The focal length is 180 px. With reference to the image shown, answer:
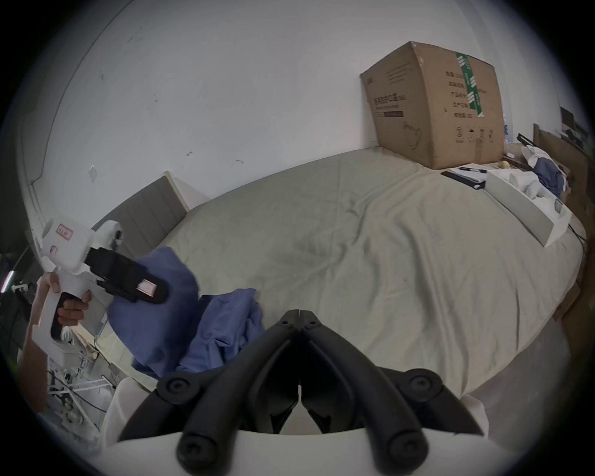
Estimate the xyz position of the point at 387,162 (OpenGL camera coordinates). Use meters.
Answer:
(0.395, 0.332, -0.662)

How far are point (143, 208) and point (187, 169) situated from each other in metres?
0.45

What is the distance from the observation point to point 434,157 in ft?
1.58

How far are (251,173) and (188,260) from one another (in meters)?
0.79

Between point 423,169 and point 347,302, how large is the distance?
0.59m

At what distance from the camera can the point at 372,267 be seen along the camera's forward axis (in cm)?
28.3

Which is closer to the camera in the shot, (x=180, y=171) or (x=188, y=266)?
(x=188, y=266)

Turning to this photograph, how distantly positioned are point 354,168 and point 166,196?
1.25m

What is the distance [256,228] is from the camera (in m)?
0.54

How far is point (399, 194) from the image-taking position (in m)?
0.43

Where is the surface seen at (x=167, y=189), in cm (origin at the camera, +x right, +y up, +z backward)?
(-97.3, 36.5, -105.9)

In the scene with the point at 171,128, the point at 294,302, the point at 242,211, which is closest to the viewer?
the point at 294,302

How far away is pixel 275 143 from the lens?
3.326 ft

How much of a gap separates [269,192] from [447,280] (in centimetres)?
75.1

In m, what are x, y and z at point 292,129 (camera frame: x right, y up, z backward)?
(-0.030, 0.678, -0.960)

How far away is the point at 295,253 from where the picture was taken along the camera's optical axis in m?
0.38

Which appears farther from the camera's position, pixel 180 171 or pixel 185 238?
pixel 180 171

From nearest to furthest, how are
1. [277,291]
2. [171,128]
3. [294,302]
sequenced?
1. [294,302]
2. [277,291]
3. [171,128]

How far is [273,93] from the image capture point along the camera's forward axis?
32.42 inches

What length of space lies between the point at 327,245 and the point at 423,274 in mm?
198

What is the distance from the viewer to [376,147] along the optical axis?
94.5 centimetres

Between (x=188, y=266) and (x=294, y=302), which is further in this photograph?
(x=188, y=266)

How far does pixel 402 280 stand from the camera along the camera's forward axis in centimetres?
24.1
